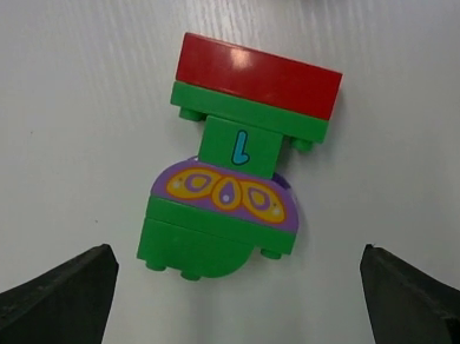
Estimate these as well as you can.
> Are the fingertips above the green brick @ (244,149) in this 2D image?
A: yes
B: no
B: no
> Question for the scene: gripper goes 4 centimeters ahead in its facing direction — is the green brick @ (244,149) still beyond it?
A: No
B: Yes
B: Yes
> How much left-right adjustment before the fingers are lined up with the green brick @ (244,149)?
right: 0.2 centimeters
